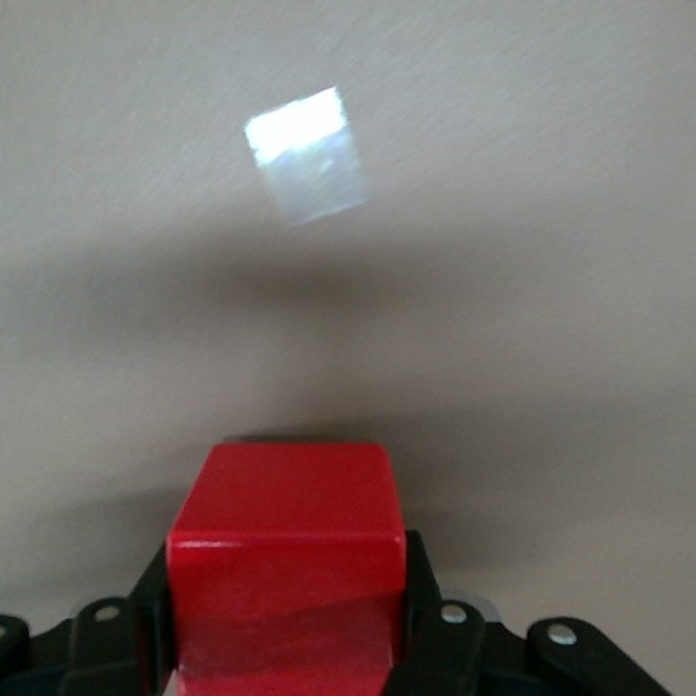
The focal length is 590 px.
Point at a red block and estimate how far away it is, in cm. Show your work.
Pixel: (287, 535)
Edges: (169, 569), (404, 569)
Apparent size = 404 − 169 = 235 px
True size ≈ 4.8 cm
Distance = focal length × true size ÷ apparent size = 590 × 4.8 ÷ 235 = 12.1 cm
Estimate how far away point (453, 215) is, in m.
0.157
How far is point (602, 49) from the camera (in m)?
0.148
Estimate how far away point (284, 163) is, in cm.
15.3
